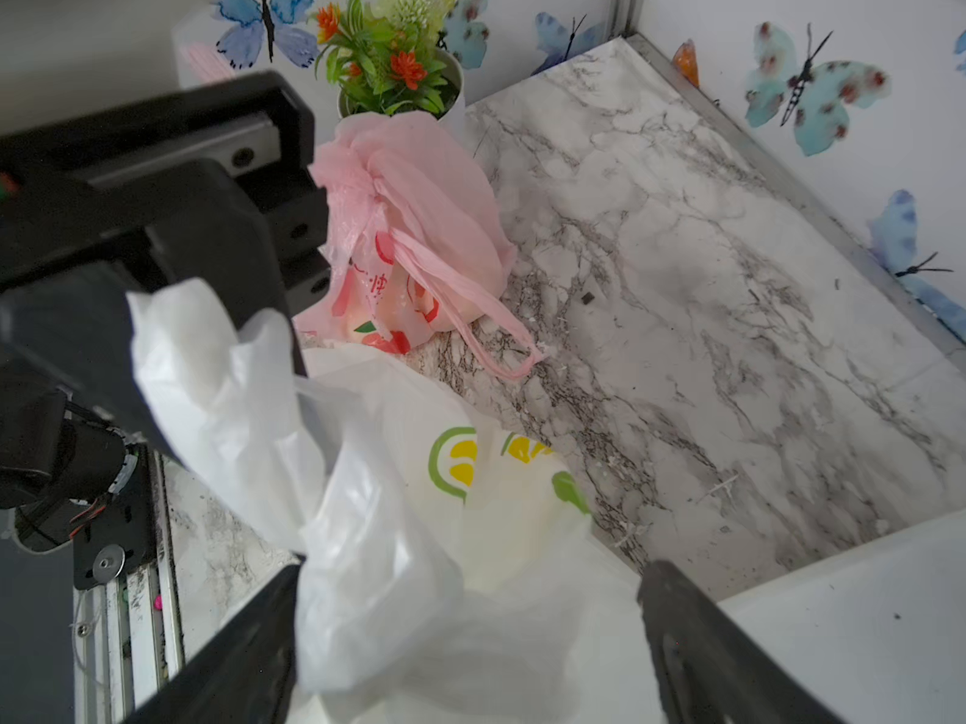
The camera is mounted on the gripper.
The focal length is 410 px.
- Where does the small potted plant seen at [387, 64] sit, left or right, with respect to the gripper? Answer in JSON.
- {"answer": "left"}
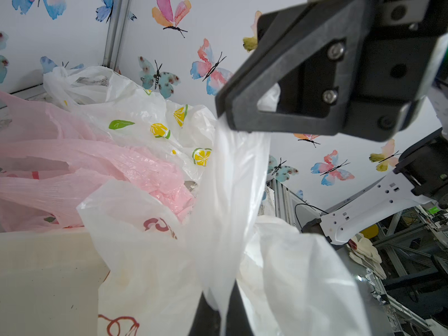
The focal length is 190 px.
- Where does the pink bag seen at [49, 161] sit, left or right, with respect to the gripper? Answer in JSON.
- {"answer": "left"}
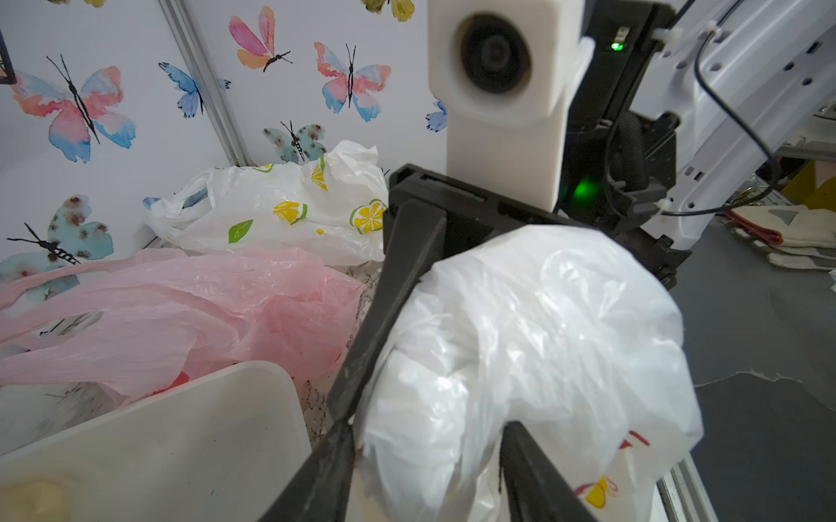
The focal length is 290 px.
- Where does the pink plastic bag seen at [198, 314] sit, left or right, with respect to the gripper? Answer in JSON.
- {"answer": "left"}
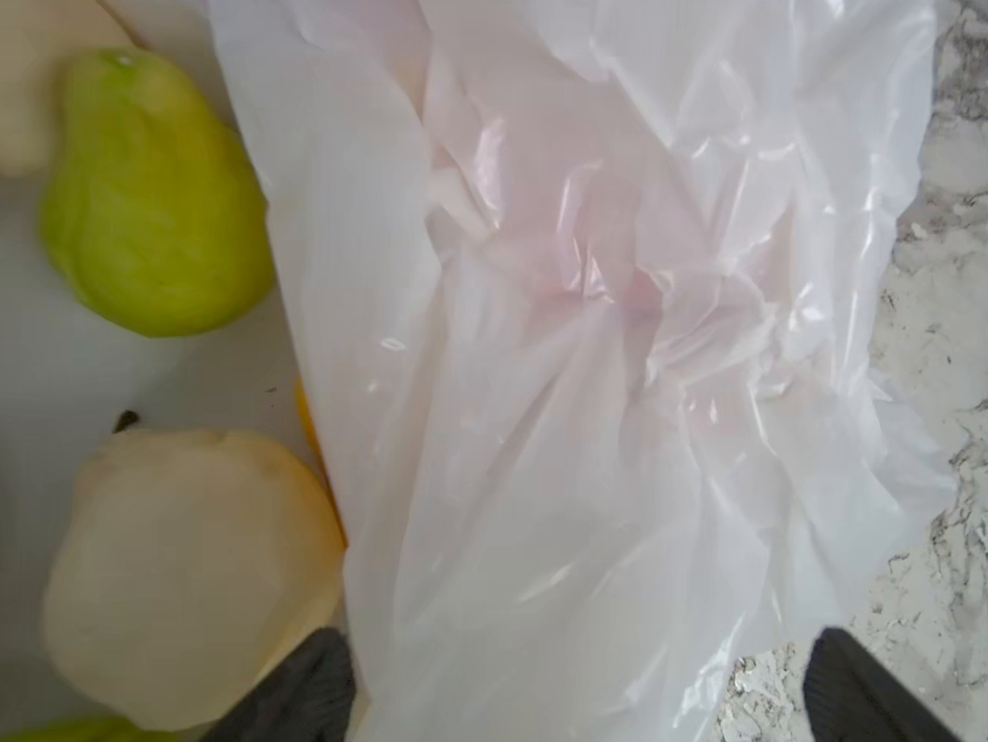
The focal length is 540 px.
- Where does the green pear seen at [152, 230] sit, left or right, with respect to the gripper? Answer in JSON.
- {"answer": "left"}
